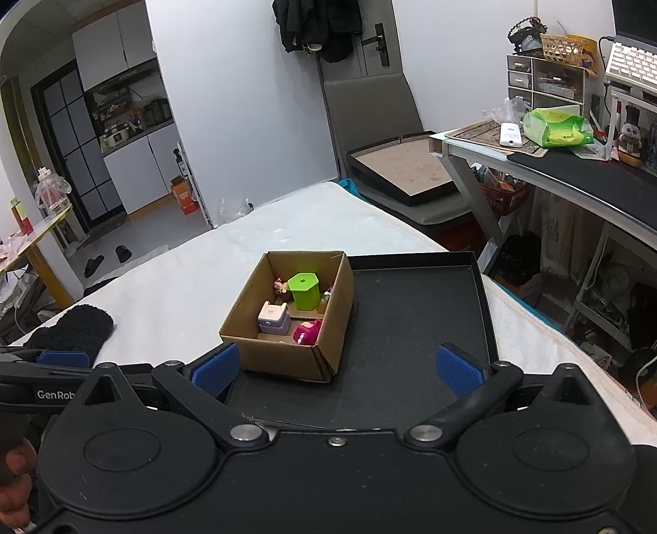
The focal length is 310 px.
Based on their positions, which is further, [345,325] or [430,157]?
[430,157]

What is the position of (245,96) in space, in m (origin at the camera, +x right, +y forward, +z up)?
(-0.513, 1.454, 0.966)

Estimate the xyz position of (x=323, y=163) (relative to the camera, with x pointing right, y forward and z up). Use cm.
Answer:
(-9.2, 190.2, 69.1)

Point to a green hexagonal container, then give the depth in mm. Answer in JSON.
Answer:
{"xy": [305, 291], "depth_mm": 502}

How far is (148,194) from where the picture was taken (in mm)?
2381

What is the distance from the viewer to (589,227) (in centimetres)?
55.2

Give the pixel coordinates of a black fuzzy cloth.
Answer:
(72, 333)

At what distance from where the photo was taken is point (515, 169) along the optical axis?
0.41 m

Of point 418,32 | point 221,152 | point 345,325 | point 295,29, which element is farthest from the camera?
point 221,152

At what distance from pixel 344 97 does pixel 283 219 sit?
0.50 metres

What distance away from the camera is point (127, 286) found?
0.74 meters

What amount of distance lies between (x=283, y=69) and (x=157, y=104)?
5.441 ft

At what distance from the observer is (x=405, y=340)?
0.46m

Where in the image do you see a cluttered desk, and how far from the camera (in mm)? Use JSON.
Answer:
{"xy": [575, 164], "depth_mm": 368}

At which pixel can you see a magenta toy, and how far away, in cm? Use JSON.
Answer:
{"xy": [307, 331], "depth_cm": 44.0}

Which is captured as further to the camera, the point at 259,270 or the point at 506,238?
the point at 506,238

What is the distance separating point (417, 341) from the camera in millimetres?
452

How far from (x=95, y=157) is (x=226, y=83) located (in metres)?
2.12

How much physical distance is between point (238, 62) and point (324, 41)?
1.679 feet

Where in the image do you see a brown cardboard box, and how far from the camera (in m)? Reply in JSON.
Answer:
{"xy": [283, 357], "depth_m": 0.390}

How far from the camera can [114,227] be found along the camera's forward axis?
2.42 meters

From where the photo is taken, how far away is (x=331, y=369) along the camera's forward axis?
1.309 ft

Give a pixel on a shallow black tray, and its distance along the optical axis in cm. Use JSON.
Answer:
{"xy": [415, 329], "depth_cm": 47.1}
